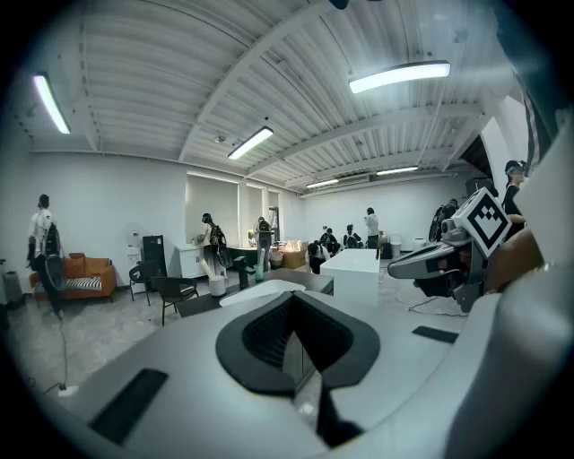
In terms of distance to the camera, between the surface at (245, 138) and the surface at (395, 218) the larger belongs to the surface at (395, 218).
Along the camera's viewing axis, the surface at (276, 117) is 1.85 m out.
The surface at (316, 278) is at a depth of 0.87 m.
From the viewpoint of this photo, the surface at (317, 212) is 5.75 m away.
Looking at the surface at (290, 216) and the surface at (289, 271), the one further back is the surface at (290, 216).
